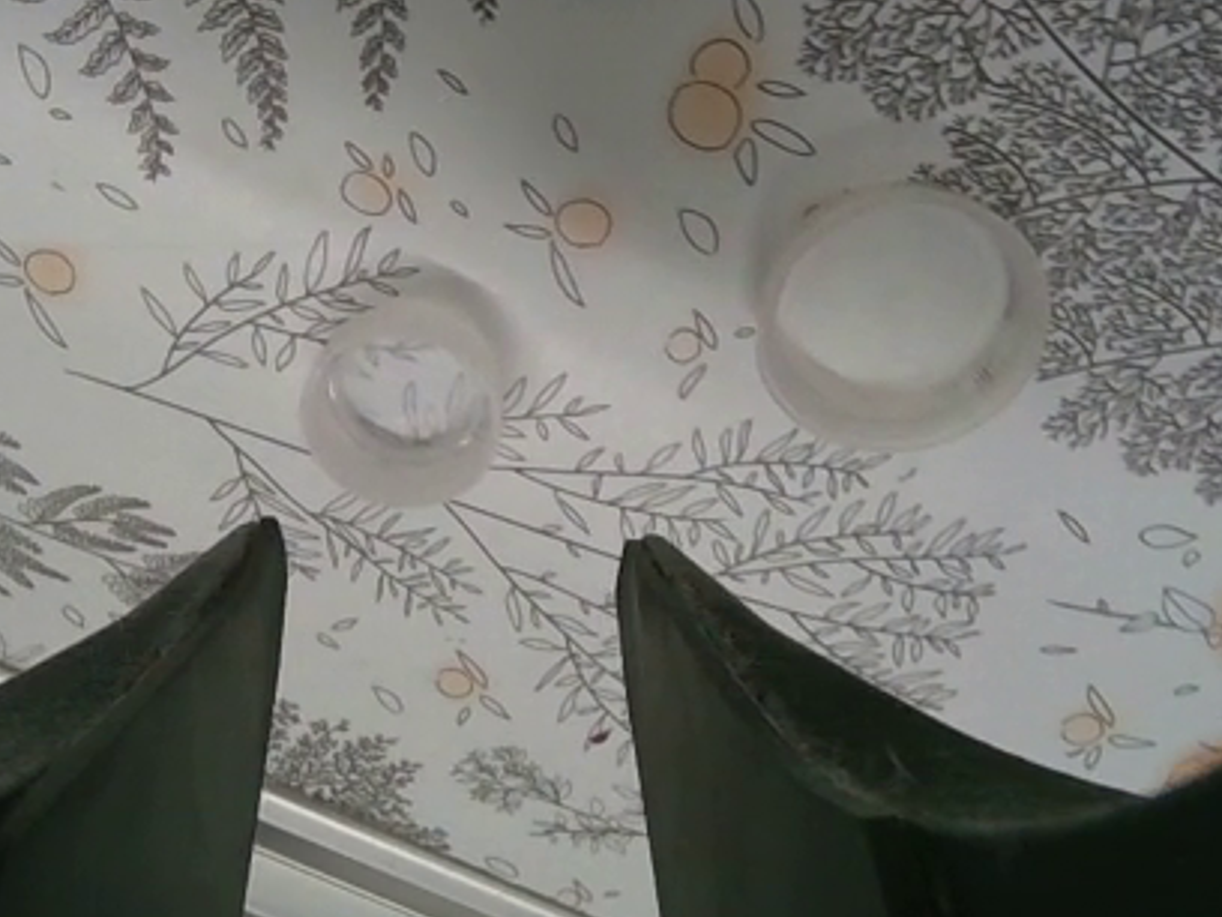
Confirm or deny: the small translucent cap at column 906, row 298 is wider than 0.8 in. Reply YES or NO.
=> YES.
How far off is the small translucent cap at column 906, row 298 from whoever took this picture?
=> 18.0 cm.
